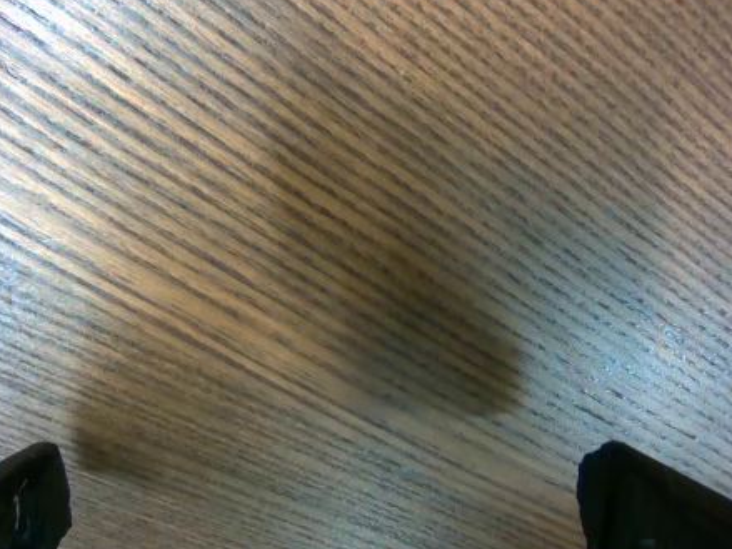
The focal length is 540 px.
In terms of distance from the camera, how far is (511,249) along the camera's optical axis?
0.10m

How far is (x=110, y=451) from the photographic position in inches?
3.94

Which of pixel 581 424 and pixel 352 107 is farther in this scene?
pixel 581 424

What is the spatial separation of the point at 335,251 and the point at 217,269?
0.067 feet

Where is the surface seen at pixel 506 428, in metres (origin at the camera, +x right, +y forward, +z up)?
(0.028, 0.111, -0.031)

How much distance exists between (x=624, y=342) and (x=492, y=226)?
3.8 cm

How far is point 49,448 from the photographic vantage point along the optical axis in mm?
87

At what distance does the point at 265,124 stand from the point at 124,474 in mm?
72

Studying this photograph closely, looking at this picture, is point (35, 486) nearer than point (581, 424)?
Yes

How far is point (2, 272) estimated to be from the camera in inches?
3.39

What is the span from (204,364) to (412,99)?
0.06m

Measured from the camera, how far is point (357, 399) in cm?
10.4

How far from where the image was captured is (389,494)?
0.11 m

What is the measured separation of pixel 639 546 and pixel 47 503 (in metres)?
0.09

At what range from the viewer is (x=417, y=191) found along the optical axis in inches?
3.63

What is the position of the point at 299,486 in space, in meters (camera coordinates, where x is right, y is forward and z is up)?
(-0.014, 0.109, -0.043)

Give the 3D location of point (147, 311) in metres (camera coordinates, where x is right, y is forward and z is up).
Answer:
(-0.038, 0.092, -0.006)

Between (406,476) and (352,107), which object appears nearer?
(352,107)

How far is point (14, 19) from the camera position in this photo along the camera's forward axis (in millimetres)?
75

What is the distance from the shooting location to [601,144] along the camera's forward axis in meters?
0.09

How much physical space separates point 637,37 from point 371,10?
0.04 metres
